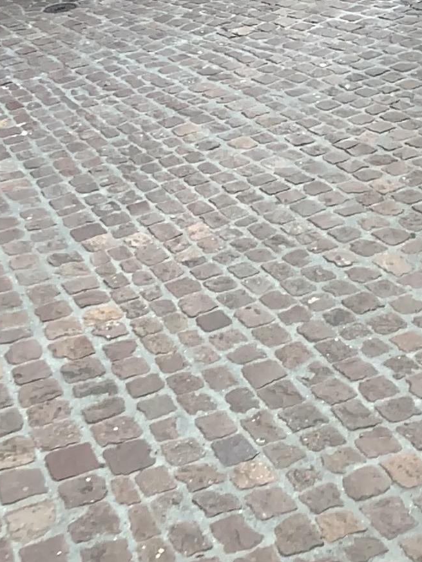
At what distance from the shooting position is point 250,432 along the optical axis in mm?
2335

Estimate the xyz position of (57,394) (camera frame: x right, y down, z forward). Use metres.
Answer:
(-0.37, 0.27, 2.50)

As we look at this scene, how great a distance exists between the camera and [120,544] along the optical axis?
206 centimetres

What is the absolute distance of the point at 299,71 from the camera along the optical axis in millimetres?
4375

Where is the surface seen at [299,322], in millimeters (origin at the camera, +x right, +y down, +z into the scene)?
(228, 106, 2710)

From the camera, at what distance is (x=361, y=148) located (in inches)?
144

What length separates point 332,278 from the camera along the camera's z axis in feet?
9.48

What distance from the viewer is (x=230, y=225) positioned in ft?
10.5

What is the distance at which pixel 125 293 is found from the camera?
2895mm

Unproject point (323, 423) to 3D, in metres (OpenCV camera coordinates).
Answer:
(0.25, 0.32, 2.35)

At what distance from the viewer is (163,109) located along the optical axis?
163 inches

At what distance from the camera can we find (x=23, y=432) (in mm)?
2381
